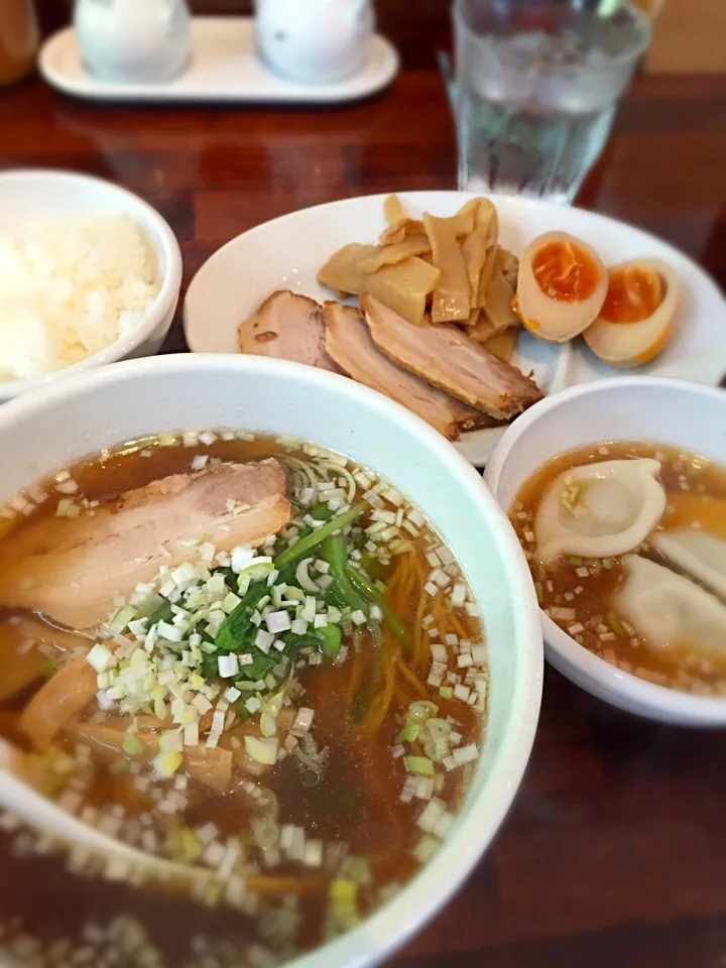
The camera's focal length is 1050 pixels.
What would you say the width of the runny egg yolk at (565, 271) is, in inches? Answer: approximately 1.3 inches
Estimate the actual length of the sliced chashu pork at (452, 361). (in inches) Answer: approximately 3.4 inches
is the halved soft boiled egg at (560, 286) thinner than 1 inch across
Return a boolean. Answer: false
